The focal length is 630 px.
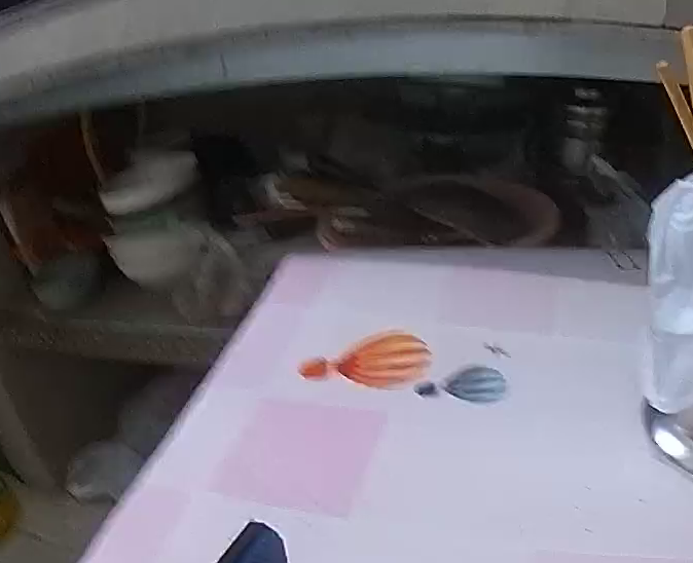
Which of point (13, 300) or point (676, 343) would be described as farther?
point (13, 300)

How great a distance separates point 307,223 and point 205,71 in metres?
0.256

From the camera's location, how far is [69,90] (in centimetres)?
60.4

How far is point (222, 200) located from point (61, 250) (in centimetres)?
29.7

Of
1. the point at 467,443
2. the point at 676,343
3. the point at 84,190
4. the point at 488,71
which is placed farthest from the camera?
the point at 84,190

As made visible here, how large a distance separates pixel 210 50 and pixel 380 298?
258 millimetres

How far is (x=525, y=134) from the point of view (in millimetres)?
912

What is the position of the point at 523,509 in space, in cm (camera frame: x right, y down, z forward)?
(9.4, 12.5, 32.1)

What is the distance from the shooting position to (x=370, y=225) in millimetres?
705

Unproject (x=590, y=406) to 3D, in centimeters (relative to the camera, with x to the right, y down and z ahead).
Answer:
(15.8, 8.2, 38.5)

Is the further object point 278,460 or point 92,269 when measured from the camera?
point 92,269

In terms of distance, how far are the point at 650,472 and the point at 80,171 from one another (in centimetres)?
104.8

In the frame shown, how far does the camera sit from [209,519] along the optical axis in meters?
0.350

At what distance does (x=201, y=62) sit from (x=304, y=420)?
33.9 centimetres

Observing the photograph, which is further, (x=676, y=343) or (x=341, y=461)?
(x=341, y=461)

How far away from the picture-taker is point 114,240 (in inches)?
33.13

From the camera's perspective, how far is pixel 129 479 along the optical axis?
1.018m

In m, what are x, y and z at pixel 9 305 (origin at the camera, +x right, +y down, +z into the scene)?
(-0.555, 0.021, 0.920)

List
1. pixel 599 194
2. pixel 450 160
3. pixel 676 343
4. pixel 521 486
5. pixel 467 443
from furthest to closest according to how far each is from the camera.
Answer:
pixel 450 160
pixel 599 194
pixel 467 443
pixel 521 486
pixel 676 343

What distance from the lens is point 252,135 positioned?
1157mm

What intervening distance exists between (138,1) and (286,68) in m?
0.153

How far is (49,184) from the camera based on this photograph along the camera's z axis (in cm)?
100.9

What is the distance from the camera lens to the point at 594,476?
1.087 ft
